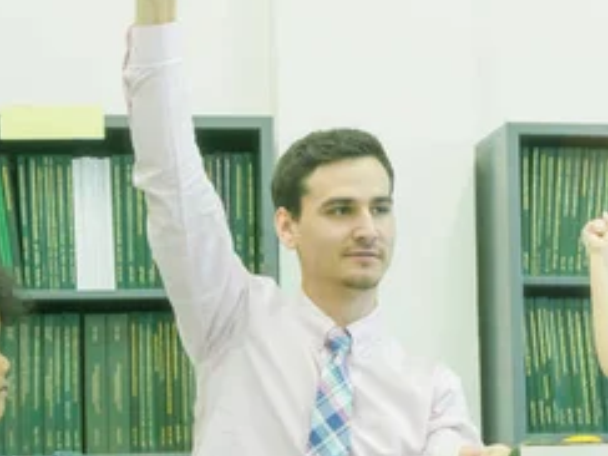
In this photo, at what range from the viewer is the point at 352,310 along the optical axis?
256 cm

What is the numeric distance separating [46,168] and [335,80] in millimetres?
665

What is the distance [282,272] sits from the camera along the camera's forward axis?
329cm

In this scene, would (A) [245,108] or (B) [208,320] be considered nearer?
(B) [208,320]

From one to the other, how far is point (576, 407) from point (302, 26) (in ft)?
3.45

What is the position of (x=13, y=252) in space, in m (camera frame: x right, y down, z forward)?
(-0.59, 0.05, 3.15)

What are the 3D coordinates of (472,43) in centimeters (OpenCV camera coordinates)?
(39, -43, 346)

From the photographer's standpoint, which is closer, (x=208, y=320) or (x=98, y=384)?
(x=208, y=320)

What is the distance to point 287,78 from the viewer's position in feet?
11.1

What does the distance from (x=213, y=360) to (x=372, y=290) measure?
0.97 feet

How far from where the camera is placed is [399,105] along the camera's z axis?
3387 mm

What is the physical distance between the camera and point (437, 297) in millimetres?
3330

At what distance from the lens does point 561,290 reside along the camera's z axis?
3266mm

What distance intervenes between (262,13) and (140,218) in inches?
25.1

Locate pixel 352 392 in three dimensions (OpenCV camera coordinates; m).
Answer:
(0.08, 0.27, 2.44)

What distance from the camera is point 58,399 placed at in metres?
3.12

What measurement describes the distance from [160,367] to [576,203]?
0.96 metres

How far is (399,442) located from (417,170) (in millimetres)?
1081

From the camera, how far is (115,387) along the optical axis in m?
3.14

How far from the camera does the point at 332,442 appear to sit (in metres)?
2.37

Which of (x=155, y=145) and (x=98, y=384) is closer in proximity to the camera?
(x=155, y=145)
